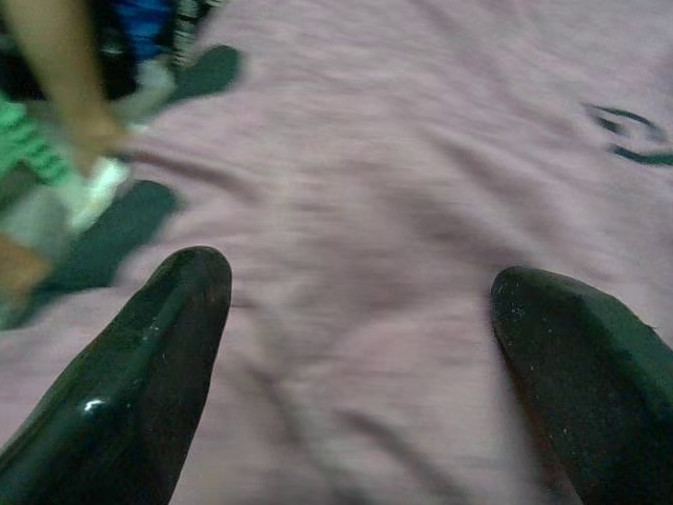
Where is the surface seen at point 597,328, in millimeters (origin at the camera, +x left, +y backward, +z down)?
(-41, -67, 13)

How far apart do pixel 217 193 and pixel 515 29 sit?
245mm

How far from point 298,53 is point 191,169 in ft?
0.435

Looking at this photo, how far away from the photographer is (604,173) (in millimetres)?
191

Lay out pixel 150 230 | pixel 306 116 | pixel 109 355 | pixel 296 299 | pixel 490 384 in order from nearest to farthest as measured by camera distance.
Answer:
1. pixel 109 355
2. pixel 490 384
3. pixel 296 299
4. pixel 150 230
5. pixel 306 116

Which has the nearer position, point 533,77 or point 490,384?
point 490,384

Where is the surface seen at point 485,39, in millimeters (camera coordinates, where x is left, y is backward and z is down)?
(-104, -301, -148)

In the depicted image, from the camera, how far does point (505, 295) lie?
0.323 ft

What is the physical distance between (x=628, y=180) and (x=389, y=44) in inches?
7.43

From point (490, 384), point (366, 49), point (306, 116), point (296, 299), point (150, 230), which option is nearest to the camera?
point (490, 384)

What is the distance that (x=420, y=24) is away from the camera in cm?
32.4

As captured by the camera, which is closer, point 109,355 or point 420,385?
point 109,355

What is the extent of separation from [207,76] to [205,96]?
3.6cm

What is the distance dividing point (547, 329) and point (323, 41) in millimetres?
291

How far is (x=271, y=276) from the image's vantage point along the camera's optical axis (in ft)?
0.518

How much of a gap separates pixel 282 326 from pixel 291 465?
4.2 centimetres

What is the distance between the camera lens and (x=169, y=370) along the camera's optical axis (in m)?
0.067

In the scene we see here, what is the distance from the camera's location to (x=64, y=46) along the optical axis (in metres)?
0.934

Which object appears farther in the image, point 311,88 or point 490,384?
point 311,88

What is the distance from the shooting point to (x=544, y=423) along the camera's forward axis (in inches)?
3.18

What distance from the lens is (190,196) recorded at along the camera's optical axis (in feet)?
0.708

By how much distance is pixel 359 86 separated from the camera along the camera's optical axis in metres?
0.266

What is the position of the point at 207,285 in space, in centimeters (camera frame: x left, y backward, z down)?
(2.6, -8.6, 0.7)
